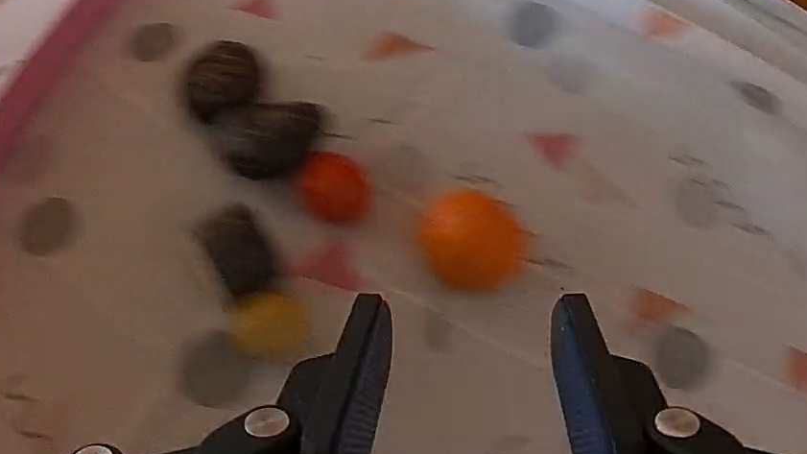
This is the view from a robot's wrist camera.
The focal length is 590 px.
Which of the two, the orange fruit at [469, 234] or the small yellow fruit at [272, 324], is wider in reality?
orange fruit
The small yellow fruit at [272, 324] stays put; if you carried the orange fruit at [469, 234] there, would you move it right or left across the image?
left
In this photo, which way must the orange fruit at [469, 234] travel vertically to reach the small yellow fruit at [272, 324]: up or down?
down
